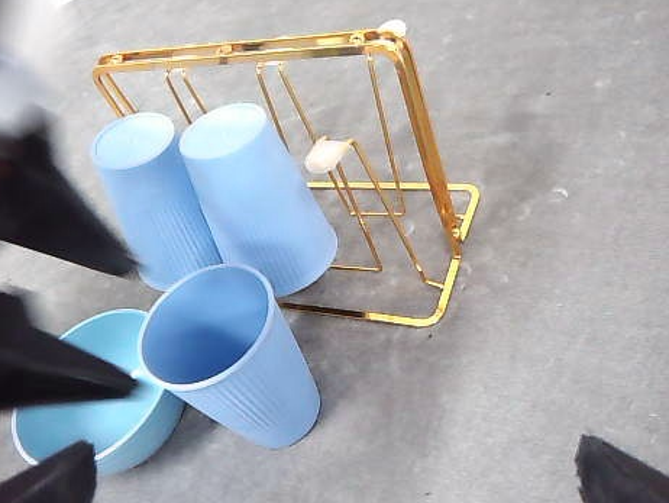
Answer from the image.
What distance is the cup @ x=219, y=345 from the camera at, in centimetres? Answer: 40.4cm
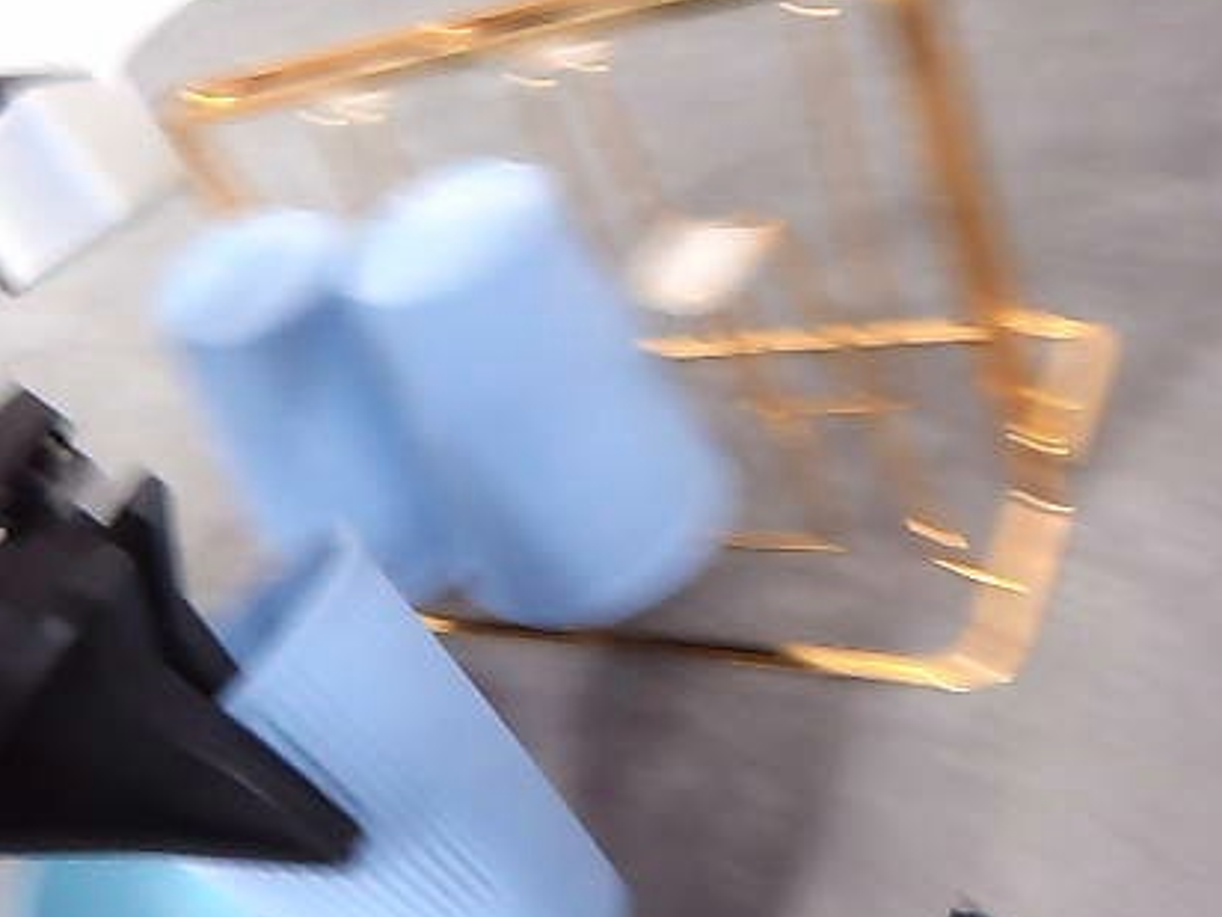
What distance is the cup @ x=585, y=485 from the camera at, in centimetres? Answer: 35.3cm
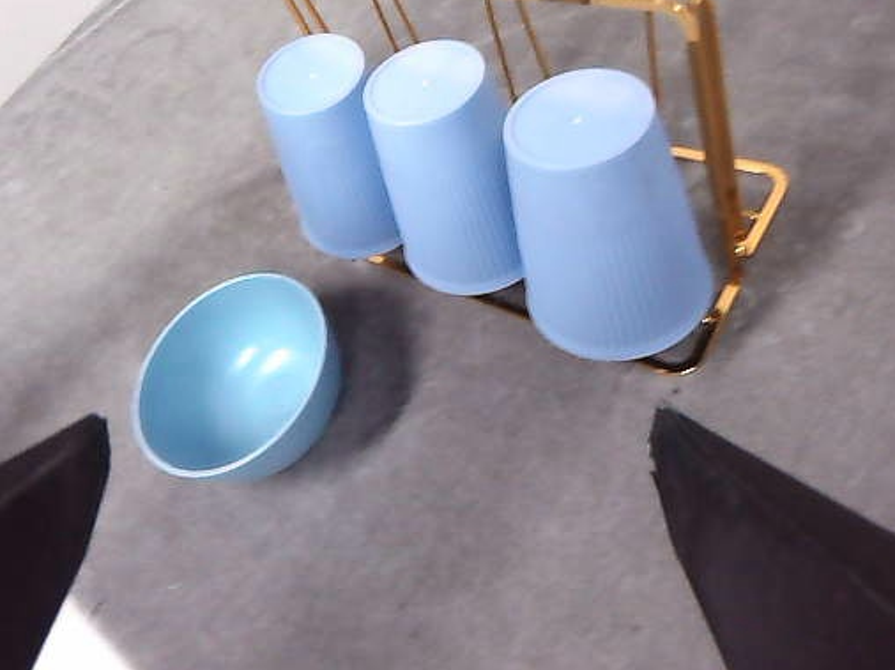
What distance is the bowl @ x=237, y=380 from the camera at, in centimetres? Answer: 47.1cm
